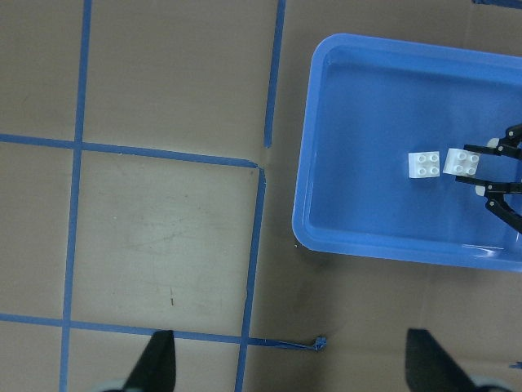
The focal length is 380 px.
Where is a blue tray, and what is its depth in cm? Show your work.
Position in the image: (387, 100)
Endpoints: (405, 259), (429, 45)
Size in the image = √((429 − 405)² + (259 − 45)²) = 215 px
True size ≈ 26.5 cm
Distance = focal length × true size / size in the image = 380 × 26.5 / 215 = 46.8 cm
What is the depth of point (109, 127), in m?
0.491
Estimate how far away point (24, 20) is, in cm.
47.7
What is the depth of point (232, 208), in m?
0.503
